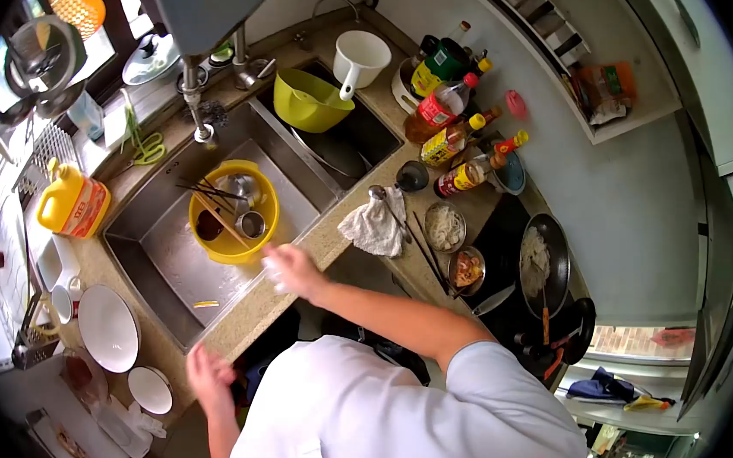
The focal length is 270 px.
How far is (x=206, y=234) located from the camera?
63.0cm

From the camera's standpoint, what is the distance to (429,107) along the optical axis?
0.577 m

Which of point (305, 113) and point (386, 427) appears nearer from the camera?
point (386, 427)

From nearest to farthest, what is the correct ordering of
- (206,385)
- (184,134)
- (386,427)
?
(386,427) < (206,385) < (184,134)

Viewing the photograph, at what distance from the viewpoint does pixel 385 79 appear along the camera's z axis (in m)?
0.715

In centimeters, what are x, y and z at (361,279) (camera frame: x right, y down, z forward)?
(-2.1, 23.0, 119.9)

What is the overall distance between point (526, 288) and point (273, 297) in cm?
73.0

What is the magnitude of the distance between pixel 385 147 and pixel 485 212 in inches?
16.40

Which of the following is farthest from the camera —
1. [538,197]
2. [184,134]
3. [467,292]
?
[538,197]

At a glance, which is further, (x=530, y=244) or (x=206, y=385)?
(x=530, y=244)

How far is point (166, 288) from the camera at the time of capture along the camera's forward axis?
62.3 cm

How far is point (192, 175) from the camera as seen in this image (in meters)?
0.636

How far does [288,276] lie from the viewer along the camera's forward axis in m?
0.413

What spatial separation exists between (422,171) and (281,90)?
420 mm

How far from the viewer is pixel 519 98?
610mm

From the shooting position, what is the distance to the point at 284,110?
597mm

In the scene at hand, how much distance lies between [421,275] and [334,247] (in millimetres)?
240

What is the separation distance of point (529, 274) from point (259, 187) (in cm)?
85.0

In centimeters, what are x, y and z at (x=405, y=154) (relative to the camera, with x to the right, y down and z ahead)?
(11.0, -20.6, 71.6)

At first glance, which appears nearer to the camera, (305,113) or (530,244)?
(305,113)

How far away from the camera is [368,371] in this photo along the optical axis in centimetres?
33.4

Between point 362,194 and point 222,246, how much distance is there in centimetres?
40.4

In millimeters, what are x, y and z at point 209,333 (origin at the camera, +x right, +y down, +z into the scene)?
(-351, 238, 487)
